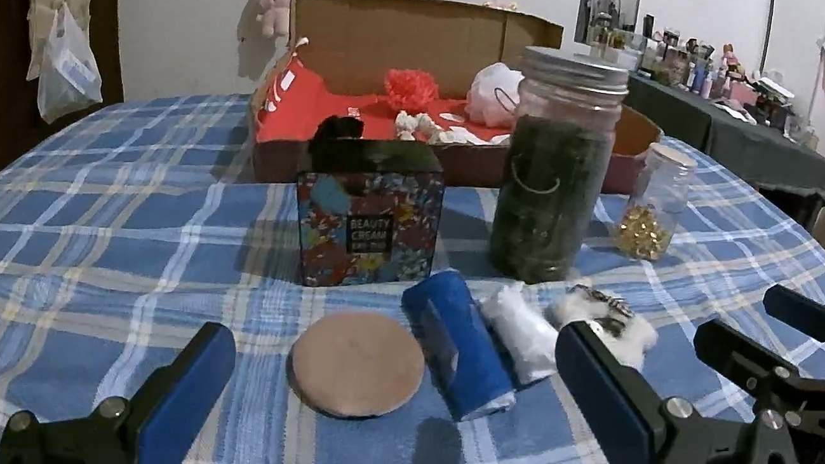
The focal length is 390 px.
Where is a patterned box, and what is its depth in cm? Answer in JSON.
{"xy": [371, 212], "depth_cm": 18.3}
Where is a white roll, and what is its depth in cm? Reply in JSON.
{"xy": [519, 335], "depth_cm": 15.6}
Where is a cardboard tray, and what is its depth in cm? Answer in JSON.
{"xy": [425, 32], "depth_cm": 47.9}
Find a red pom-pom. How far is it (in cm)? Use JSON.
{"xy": [413, 85], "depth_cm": 41.5}
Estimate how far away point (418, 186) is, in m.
0.179
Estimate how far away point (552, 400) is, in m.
0.146
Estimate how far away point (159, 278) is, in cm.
18.6
